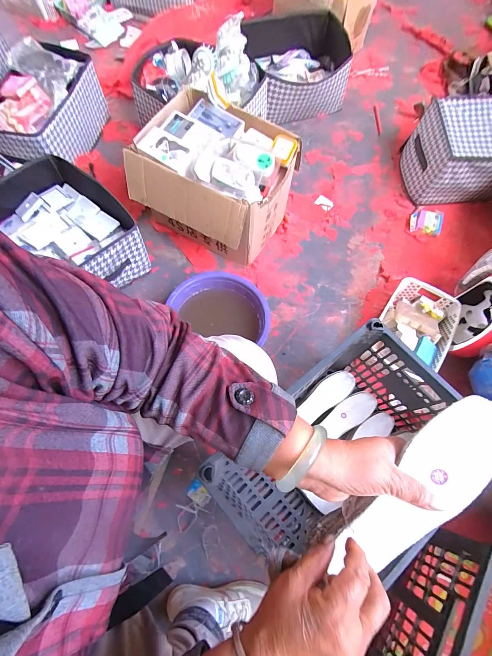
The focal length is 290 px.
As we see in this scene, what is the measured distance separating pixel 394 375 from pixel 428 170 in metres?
0.82

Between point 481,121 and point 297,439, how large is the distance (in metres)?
1.34

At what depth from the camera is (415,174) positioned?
1.16m

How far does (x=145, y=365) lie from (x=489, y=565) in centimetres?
65.0

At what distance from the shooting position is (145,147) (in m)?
0.83

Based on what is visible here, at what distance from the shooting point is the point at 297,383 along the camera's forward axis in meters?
0.56

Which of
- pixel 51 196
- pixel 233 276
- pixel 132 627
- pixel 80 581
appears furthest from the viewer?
pixel 51 196

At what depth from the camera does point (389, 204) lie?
3.830ft

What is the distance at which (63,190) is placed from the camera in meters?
1.02

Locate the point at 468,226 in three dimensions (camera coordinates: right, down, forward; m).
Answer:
(0.810, -0.343, 1.127)

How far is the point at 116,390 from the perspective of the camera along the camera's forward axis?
248 millimetres

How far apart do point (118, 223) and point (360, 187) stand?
0.90 meters

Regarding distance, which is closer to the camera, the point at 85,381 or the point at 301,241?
the point at 85,381

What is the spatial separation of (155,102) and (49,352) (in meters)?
1.29

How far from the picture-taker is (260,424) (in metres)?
0.26

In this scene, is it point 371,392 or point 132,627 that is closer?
point 132,627

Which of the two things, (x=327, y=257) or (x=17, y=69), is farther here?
(x=17, y=69)

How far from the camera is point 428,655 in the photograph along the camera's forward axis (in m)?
0.42

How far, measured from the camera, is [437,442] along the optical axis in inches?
10.56

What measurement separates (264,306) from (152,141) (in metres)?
0.52

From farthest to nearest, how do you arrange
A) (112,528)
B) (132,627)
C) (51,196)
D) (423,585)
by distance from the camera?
(51,196) > (423,585) > (132,627) > (112,528)

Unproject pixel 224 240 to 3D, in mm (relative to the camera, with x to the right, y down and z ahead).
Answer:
(-61, -227, 846)

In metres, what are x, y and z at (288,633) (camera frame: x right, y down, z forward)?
(0.032, 0.227, 0.177)
